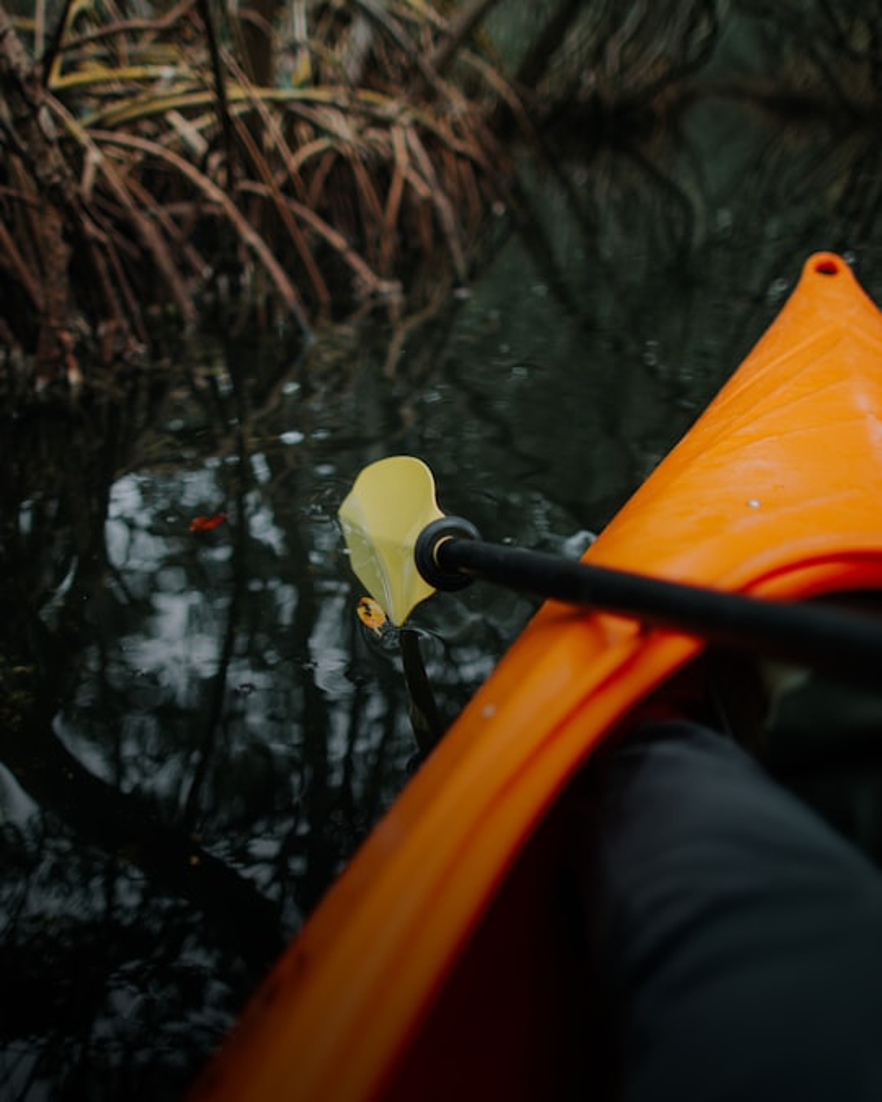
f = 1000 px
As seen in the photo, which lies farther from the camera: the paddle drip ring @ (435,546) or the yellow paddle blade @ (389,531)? The yellow paddle blade
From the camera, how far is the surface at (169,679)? 109.9 cm
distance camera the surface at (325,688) 107.0 cm
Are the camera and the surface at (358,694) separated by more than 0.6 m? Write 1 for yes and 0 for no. 1
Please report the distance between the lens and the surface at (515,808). 65.4 cm
